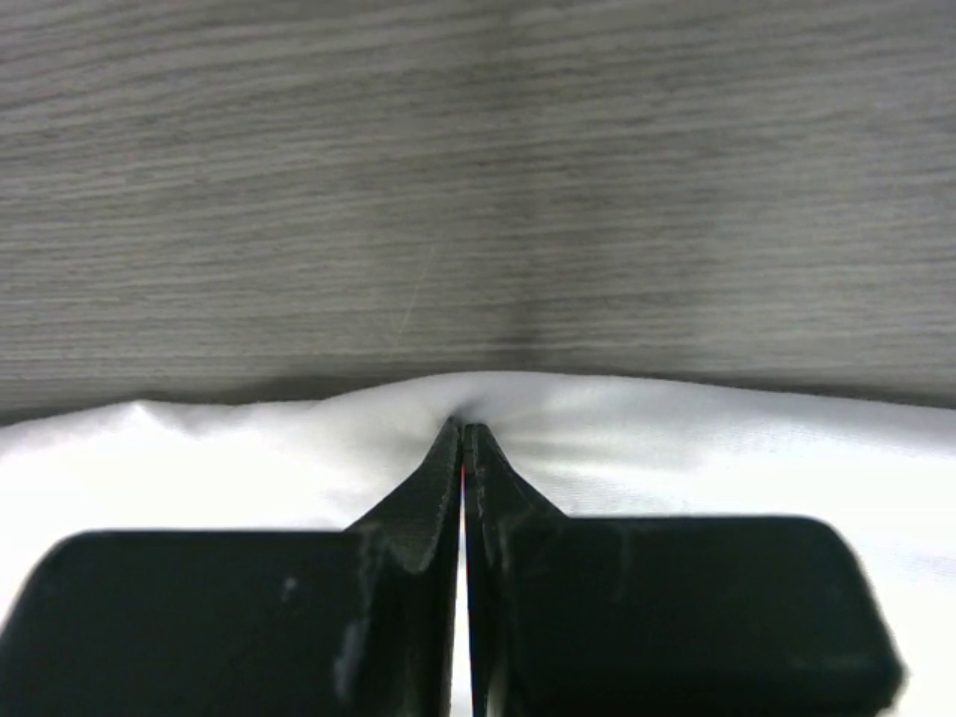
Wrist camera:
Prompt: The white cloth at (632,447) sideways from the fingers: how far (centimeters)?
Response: About 3.9 centimeters right, I think.

